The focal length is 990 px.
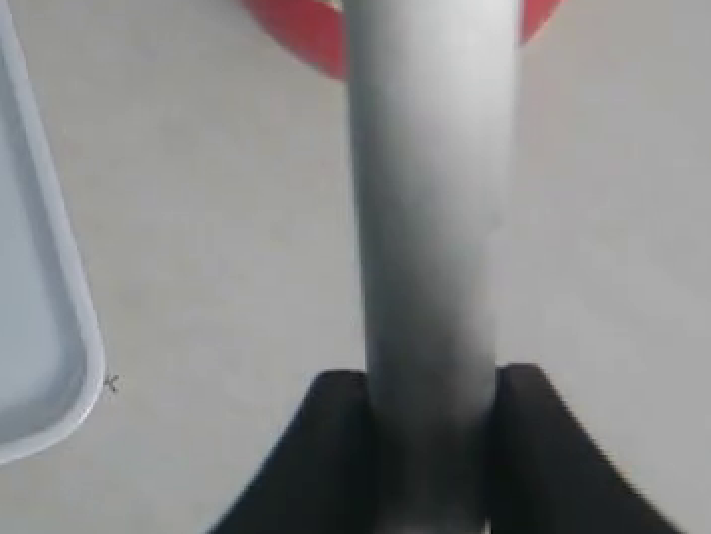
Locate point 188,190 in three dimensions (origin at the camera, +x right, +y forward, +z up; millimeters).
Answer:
(-67, 403, 31)

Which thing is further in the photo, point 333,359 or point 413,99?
point 333,359

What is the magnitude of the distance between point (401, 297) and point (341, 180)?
308 mm

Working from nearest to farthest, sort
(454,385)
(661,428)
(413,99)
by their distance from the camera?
(413,99) → (454,385) → (661,428)

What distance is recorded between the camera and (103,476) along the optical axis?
394 mm

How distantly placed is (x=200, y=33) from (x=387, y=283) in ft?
1.093

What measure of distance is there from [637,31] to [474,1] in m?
0.356

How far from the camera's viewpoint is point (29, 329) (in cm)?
39.6

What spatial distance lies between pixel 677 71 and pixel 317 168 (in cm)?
15.7

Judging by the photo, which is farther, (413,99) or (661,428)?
(661,428)

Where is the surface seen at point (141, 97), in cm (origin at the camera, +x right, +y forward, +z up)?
(-8.7, 40.6, 6.9)

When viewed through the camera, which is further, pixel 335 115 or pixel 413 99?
pixel 335 115

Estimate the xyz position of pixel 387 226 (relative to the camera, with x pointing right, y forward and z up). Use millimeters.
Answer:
(3, 93, 4)

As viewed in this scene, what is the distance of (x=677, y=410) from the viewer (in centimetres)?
39.3

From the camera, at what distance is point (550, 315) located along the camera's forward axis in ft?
1.303

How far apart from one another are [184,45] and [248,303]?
4.32 inches

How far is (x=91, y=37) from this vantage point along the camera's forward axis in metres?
0.409

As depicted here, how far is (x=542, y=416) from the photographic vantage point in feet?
0.335

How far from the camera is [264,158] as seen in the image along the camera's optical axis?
15.89 inches

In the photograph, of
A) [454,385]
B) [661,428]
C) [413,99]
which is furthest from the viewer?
[661,428]

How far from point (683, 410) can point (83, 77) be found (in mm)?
275

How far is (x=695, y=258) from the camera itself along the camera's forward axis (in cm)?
39.9

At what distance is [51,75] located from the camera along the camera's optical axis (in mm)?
407
